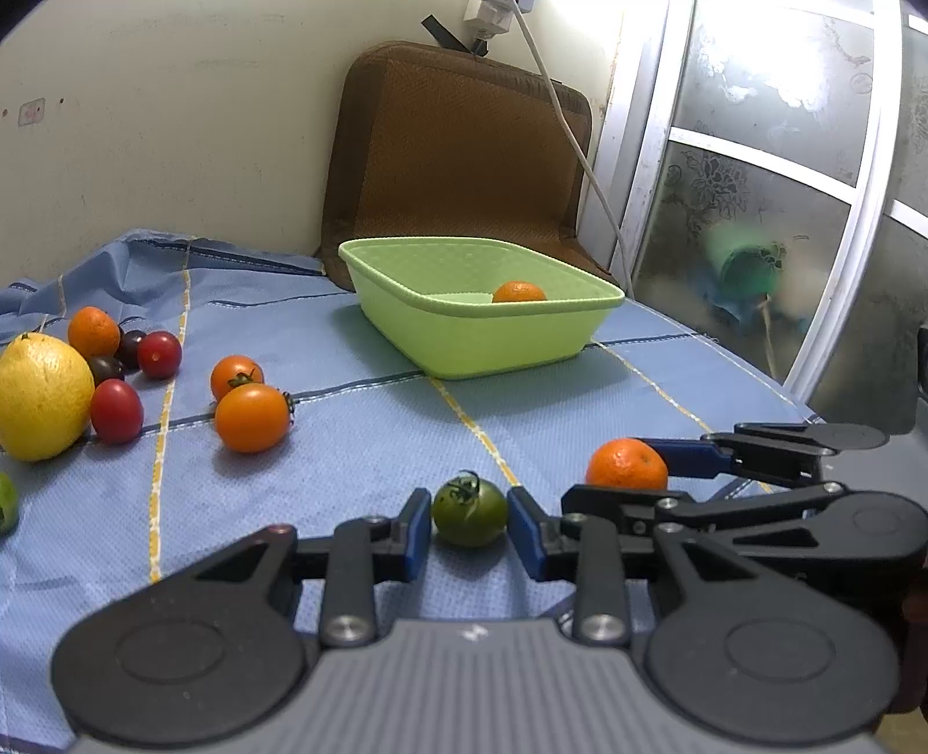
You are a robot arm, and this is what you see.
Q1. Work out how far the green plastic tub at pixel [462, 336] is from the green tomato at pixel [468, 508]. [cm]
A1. Somewhere around 11.6 cm.

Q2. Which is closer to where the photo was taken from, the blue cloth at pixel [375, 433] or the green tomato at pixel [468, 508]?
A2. The green tomato is closest.

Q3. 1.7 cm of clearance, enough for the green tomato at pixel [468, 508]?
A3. nope

